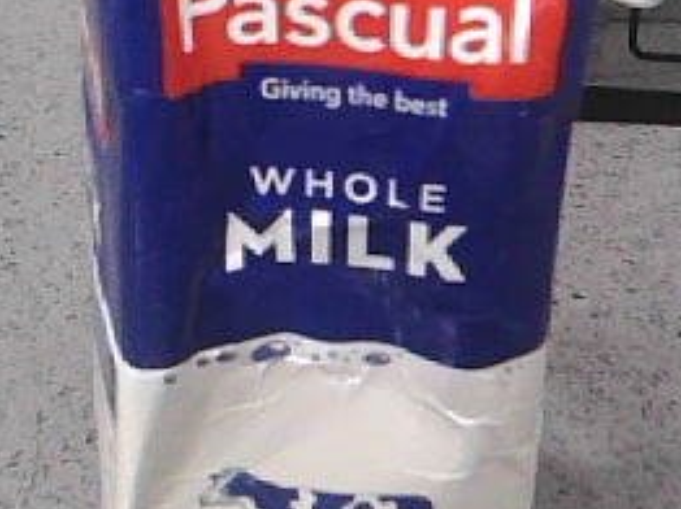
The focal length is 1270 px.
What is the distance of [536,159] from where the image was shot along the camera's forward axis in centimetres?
17.7

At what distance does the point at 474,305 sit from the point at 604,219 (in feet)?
0.754

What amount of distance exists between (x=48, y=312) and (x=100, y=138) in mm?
192

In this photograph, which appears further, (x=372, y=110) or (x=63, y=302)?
(x=63, y=302)

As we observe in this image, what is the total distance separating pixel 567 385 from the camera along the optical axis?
0.353 meters

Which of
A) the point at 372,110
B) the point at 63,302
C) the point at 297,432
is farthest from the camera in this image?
the point at 63,302

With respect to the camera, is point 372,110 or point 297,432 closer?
point 372,110

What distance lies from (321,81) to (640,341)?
221mm

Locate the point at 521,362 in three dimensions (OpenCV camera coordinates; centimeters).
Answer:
(2.8, 1.7, 20.0)

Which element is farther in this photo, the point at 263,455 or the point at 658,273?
the point at 658,273

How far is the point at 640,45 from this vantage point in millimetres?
487

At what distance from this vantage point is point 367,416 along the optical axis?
20.5cm

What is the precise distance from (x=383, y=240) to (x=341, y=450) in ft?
0.135

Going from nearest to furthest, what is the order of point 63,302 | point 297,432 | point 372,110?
point 372,110
point 297,432
point 63,302

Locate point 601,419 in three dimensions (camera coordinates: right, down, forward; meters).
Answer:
(0.069, 0.043, 0.344)

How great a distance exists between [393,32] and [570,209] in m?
0.260

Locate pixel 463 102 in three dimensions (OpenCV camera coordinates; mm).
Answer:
(17, -20, 170)

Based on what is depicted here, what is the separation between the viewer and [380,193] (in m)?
0.180

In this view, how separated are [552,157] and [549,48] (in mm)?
18

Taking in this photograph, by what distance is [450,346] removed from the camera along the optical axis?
19.6 centimetres

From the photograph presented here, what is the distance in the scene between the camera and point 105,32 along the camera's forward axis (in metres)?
0.167

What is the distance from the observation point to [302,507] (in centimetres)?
21.5

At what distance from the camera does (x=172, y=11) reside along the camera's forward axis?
6.37 inches
